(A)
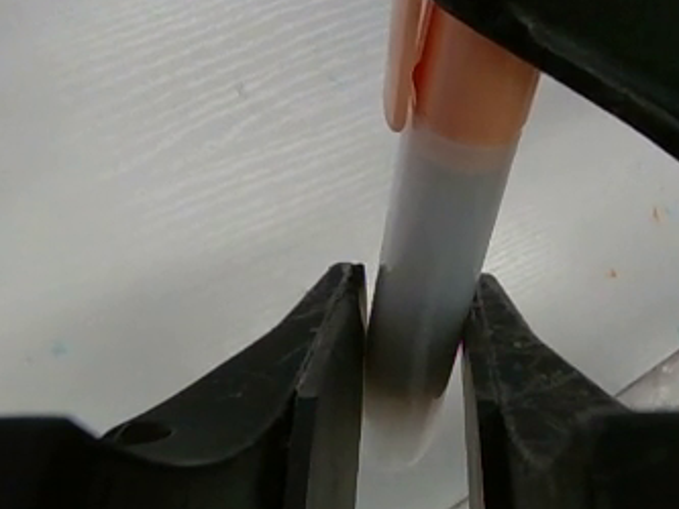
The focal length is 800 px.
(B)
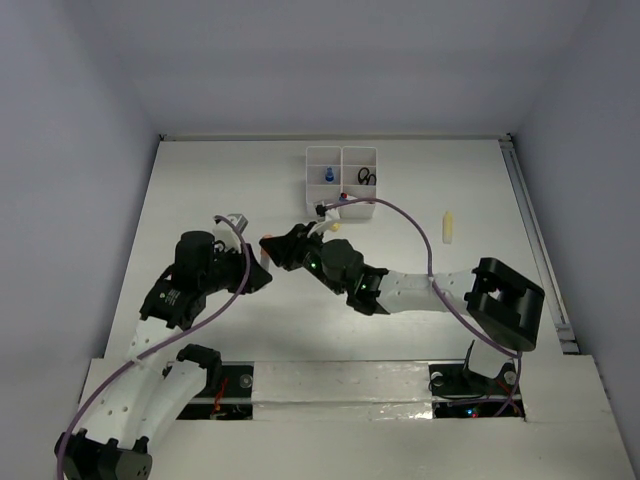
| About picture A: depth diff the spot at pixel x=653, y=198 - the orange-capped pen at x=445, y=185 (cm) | 26.0 |
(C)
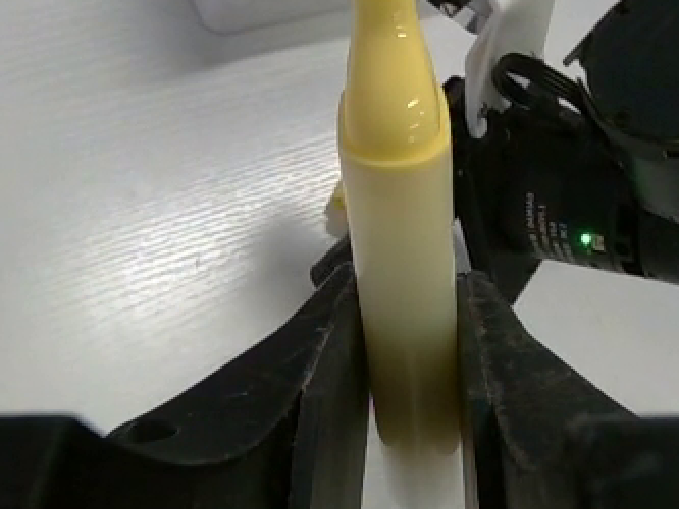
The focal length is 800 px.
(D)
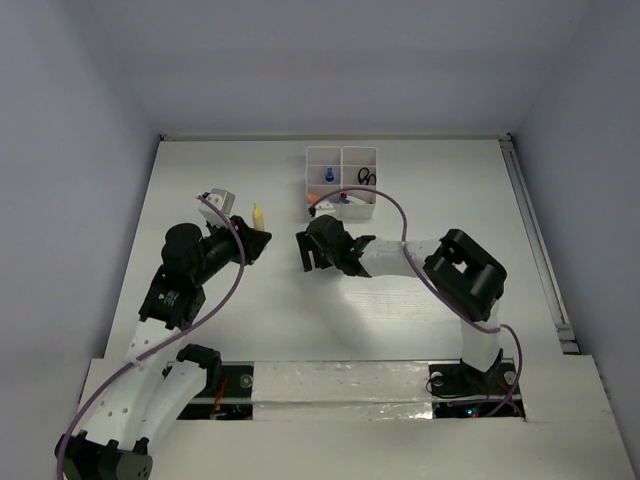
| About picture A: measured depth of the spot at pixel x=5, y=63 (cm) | 25.7 |
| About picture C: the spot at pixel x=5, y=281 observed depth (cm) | 35.1 |
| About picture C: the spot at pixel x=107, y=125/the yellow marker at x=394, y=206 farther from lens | spot at pixel x=107, y=125 |
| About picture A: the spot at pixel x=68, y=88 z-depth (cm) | 26.5 |
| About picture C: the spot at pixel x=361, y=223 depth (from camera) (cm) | 10.2 |
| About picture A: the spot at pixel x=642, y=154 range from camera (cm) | 35.6 |
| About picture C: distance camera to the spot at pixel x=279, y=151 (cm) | 40.7 |
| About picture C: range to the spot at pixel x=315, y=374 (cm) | 9.5 |
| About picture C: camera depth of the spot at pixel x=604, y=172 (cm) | 26.7 |
